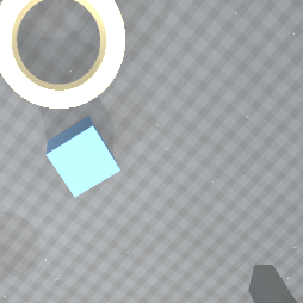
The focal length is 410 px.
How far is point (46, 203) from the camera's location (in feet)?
1.31

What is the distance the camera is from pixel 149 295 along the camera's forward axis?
0.45m

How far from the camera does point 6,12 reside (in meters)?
0.30

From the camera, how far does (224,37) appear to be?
1.298ft

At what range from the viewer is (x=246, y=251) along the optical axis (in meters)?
0.46
